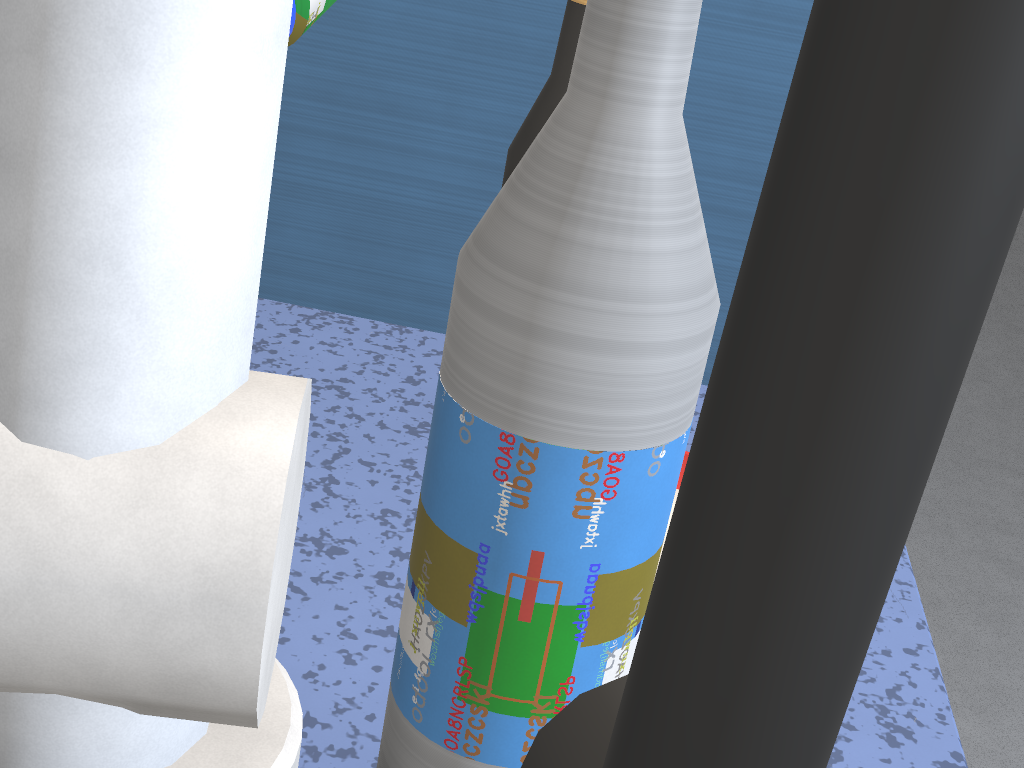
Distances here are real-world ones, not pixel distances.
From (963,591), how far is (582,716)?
200.8 centimetres

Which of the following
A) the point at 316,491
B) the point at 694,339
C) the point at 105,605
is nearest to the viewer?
the point at 105,605

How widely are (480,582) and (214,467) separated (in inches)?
3.44

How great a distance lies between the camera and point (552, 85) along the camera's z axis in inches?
26.96

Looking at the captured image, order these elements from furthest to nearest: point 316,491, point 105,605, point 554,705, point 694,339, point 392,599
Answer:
point 316,491 > point 392,599 > point 554,705 > point 694,339 > point 105,605

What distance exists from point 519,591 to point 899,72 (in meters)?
0.214

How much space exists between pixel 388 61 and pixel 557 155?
66.3 centimetres

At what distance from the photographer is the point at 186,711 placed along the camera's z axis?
1.316 feet

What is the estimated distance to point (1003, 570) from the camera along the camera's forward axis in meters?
2.308

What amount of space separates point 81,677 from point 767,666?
191mm

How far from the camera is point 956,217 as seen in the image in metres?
0.253

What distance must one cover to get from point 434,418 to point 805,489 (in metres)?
0.172

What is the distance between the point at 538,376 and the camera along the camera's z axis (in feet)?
1.281

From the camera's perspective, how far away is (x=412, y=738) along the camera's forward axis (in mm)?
454

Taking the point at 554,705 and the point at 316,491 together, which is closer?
the point at 554,705

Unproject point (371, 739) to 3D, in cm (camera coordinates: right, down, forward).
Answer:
(-4.9, 12.3, 50.6)

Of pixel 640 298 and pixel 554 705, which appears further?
pixel 554 705

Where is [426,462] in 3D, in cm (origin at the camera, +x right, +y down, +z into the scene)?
(-2.6, 2.4, 43.7)

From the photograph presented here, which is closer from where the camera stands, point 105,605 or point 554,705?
point 105,605

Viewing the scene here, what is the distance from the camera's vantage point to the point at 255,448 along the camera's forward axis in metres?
0.384

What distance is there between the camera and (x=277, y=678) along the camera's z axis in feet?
1.545

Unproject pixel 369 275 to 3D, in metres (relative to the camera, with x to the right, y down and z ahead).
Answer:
(-0.106, -0.081, 1.087)

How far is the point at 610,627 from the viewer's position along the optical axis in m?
0.430
